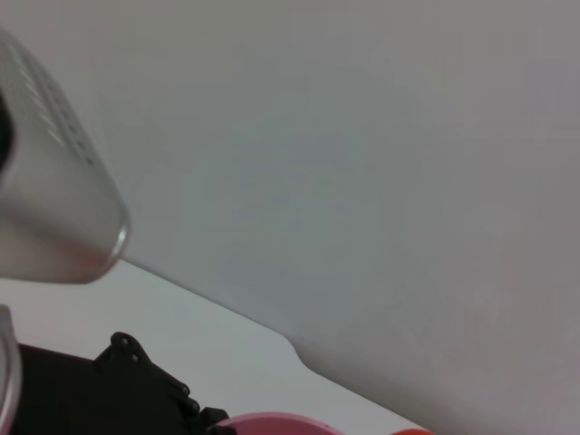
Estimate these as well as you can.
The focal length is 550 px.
point x=1, y=285 depth (from camera): 66.6 cm
point x=347, y=321 depth from viewpoint: 49.9 cm
camera-nearest of point x=526, y=252 and point x=291, y=246: point x=526, y=252
sensor-to-point x=478, y=353 distance: 42.4 cm
camera-to-point x=223, y=280 distance: 59.4 cm
point x=544, y=314 camera depth: 37.6 cm
point x=347, y=321 ↔ point x=291, y=246 distance: 8.5 cm
